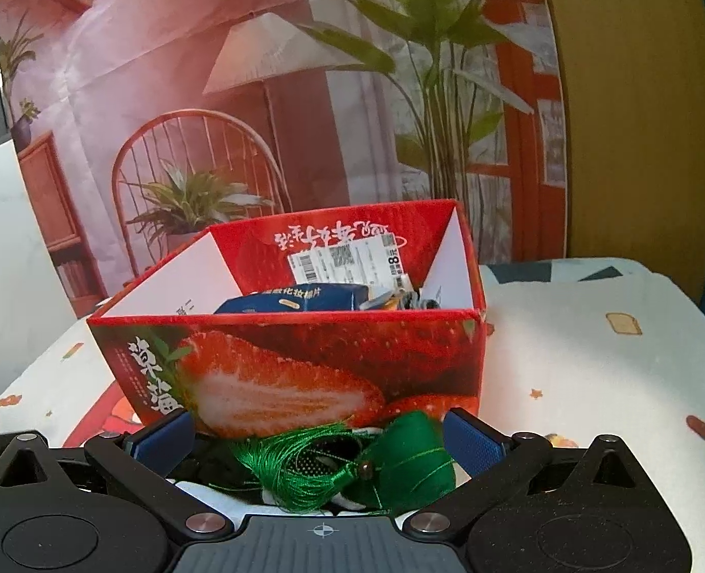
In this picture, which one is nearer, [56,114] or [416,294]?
[416,294]

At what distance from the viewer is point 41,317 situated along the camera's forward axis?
3.085 ft

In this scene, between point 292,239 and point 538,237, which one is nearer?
point 292,239

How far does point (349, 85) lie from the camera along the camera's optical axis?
0.566 m

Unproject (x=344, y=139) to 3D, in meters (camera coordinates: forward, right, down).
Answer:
(0.613, -0.011, -0.249)

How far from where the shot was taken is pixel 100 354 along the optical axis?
1.521 feet

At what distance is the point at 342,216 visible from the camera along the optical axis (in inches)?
16.40

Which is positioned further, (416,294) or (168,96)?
(168,96)

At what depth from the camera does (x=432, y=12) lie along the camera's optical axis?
19.05 inches

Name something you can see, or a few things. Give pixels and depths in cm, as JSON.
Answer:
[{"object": "blue packet", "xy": [285, 301], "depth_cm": 34.0}, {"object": "green tasselled pouch", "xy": [388, 465], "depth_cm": 19.6}]

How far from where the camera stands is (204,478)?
8.74 inches

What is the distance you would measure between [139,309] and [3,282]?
1011 millimetres

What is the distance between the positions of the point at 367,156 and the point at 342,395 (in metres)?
0.486

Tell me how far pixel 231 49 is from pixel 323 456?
648 mm

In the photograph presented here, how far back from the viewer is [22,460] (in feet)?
0.179

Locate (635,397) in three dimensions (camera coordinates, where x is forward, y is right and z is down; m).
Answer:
(0.259, 0.254, 0.089)

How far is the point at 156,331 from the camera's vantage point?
247 mm

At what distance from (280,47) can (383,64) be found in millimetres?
174
